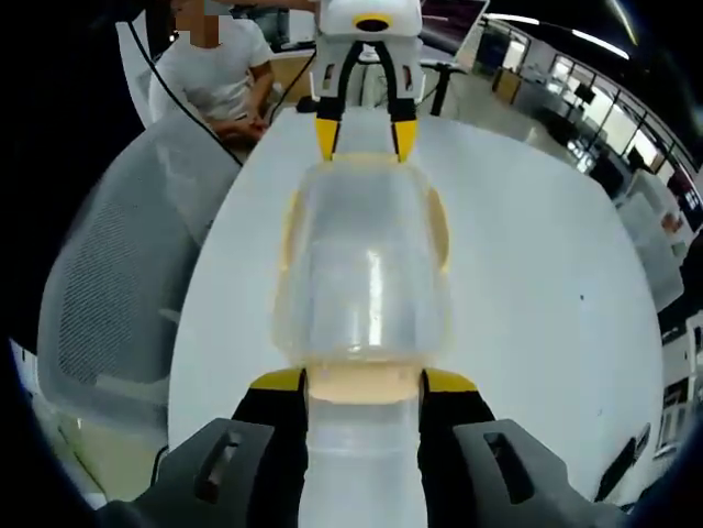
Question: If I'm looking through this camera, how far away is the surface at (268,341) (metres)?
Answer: About 0.211 metres.

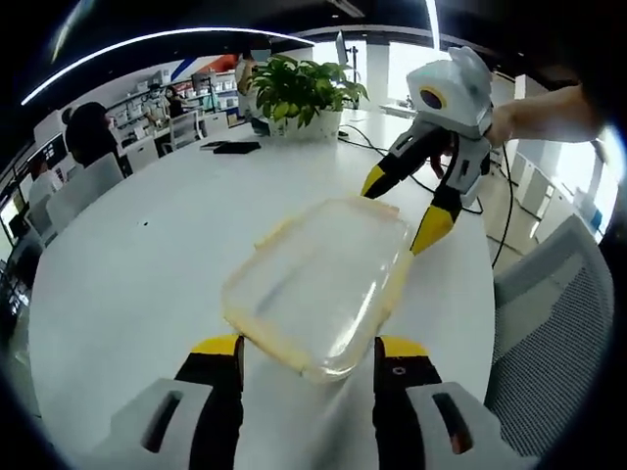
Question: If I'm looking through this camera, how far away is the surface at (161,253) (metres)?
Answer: About 0.260 metres.

